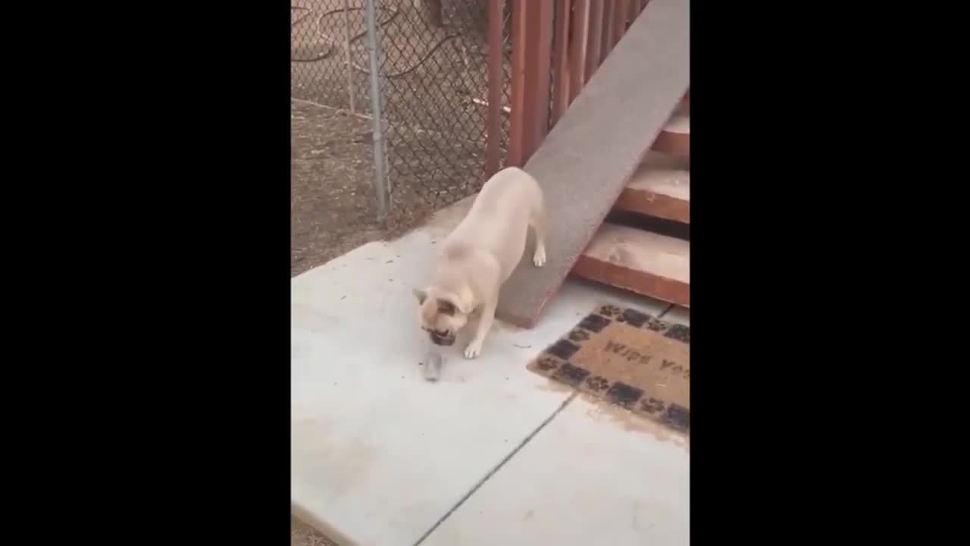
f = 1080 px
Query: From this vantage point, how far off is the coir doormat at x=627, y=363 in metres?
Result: 2.98 metres.
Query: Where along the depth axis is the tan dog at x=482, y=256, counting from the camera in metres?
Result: 2.96 metres.
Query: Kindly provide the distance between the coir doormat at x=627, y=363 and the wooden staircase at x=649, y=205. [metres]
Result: 0.61 metres.
